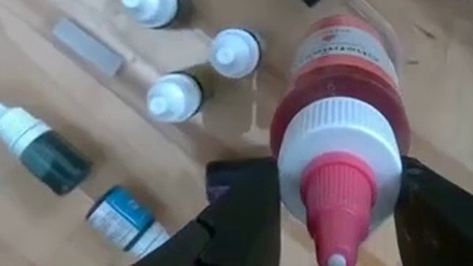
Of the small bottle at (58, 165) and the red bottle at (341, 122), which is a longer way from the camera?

the small bottle

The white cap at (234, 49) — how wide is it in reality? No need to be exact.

~0.02 m

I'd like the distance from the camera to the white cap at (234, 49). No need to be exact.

~0.17 m

